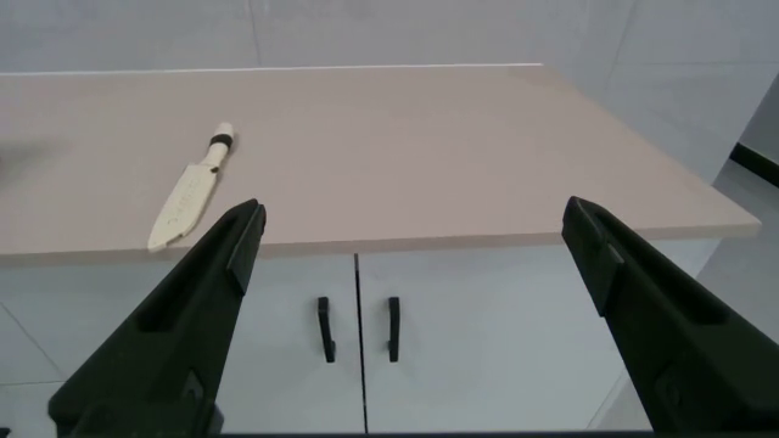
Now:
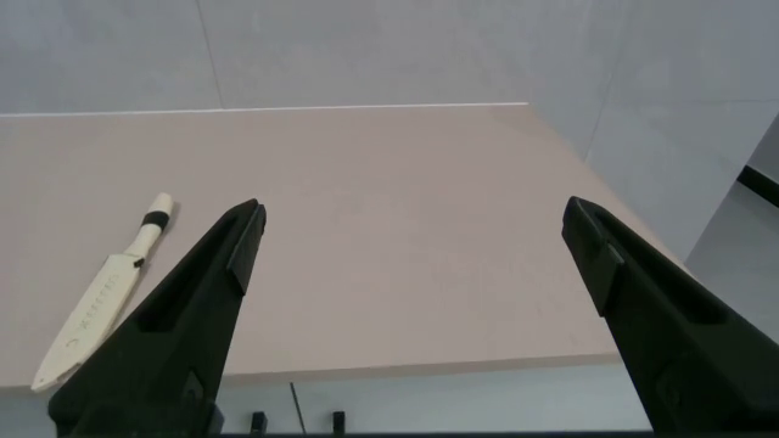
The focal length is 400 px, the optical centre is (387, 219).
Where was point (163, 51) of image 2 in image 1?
[208, 16]
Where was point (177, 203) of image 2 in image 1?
[236, 133]
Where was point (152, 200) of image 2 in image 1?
[216, 126]
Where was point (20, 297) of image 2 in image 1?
[114, 196]
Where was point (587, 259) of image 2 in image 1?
on the gripper
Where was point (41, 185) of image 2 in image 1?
[112, 122]
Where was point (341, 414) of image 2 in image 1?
[396, 299]
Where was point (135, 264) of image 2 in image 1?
[212, 171]
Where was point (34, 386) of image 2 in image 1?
[150, 246]
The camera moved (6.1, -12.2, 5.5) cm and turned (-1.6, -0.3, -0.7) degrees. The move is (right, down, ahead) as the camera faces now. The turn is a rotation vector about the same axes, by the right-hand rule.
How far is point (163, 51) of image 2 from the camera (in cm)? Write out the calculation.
Same point in image 1: (208, 16)
Lens distortion: small
Corrected for the turn = (208, 16) rotated by (1.6, 0.3, 0.7) degrees = (210, 0)
Parallax in y = 0 - 51 = -51 px
Pixels from centre = 0 - 219 = -219 px
Depth = (focal length · move down - pixels from centre · move ahead) / parallax = (400 · (-12.2) - (-219) · 5.5) / (-51) = (-4880 - (-1204.5)) / (-51) = -3675.5 / (-51) = 72.1 cm
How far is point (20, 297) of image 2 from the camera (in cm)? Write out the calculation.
Same point in image 1: (114, 196)
Lens distortion: small
Corrected for the turn = (114, 196) rotated by (1.6, 0.3, 0.7) degrees = (117, 182)
Parallax in y = 182 - 297 = -115 px
Pixels from centre = 182 - 219 = -37 px
Depth = (focal length · move down - pixels from centre · move ahead) / parallax = (400 · (-12.2) - (-37) · 5.5) / (-115) = (-4880 - (-203.5)) / (-115) = -4676.5 / (-115) = 40.7 cm
